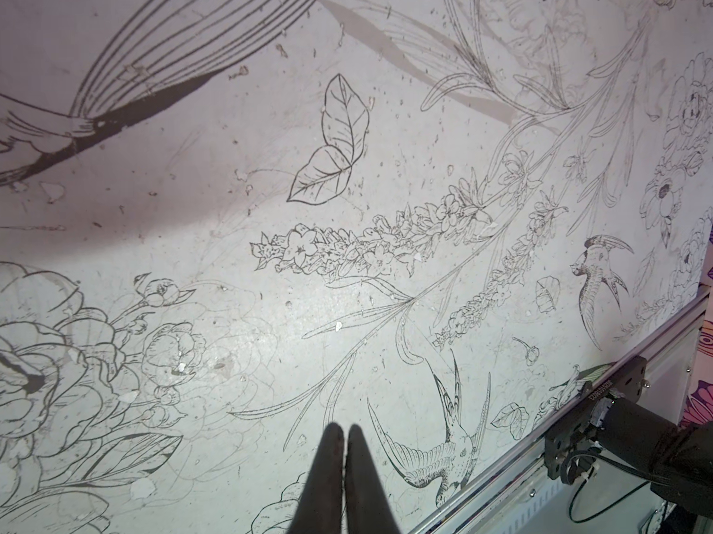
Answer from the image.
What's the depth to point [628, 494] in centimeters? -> 57.5 cm
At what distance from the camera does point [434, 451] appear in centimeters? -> 28.1 cm
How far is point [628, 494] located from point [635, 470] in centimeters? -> 30.2 cm
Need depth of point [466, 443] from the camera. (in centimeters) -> 30.1 cm
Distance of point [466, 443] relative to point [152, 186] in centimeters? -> 31.4 cm
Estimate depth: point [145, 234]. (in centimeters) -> 13.7 cm
